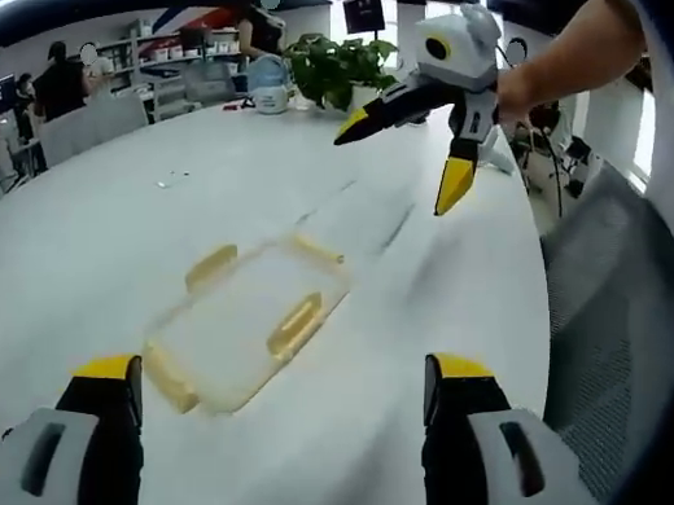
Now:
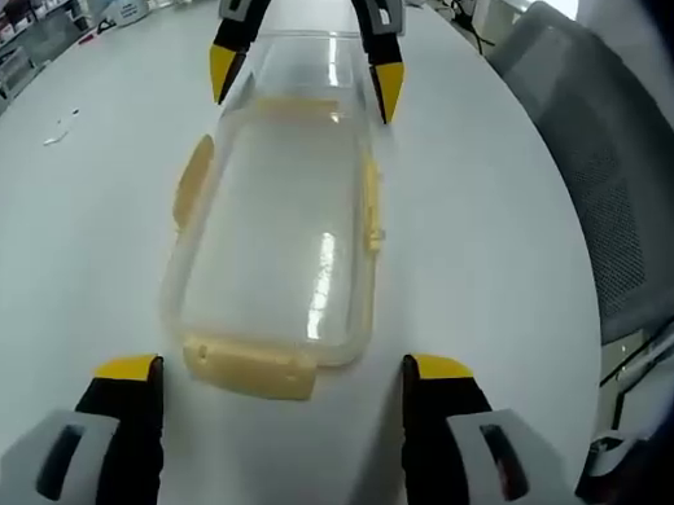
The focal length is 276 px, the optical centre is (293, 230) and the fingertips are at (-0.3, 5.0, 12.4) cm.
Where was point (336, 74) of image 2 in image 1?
[361, 239]
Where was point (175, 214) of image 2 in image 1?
[186, 281]
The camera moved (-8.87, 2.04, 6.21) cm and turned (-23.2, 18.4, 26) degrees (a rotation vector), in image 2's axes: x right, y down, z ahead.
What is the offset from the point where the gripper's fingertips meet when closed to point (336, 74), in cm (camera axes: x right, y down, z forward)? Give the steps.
Same point in image 1: (361, 239)
Lens distortion: large, but it mostly cancels out here
With the camera's turn undone = (361, 239) rotated by (23.2, -18.4, -26) degrees = (245, 114)
Parallax in x = 245 − 336 = -91 px
Pixels from centre = 245 − 293 = -48 px
Depth = (focal length × move right − pixels from centre × move ahead) / parallax = (276 × (-8.87) − (-48) × 6.21) / (-91) = (-2448.12 − (-298.08)) / (-91) = -2150.04 / (-91) = 23.6 cm
Right of the camera ≈ 4.2 cm
Down from the camera ≈ -15.3 cm
Offset = (right, down, depth) − fingertips = (4.2, -15.3, 23.6) − (-0.3, 5.0, 12.4) = (4.5, -20.3, 11.2) cm
Would the fingertips close on that exact spot? no
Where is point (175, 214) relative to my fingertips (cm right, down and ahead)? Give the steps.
Same point in image 1: (186, 281)
Lens distortion: small
With the camera's turn undone = (186, 281) rotated by (23.2, -18.4, -26) degrees = (88, 241)
Parallax in x = 88 − 175 = -87 px
Pixels from centre = 88 − 293 = -205 px
Depth = (focal length × move right − pixels from centre × move ahead) / parallax = (276 × (-8.87) − (-205) × 6.21) / (-87) = (-2448.12 − (-1273.05)) / (-87) = -1175.07 / (-87) = 13.5 cm
Right of the camera ≈ -6.2 cm
Down from the camera ≈ -0.9 cm
Offset = (right, down, depth) − fingertips = (-6.2, -0.9, 13.5) − (-0.3, 5.0, 12.4) = (-5.9, -5.9, 1.1) cm
Would the fingertips close on that exact spot? no
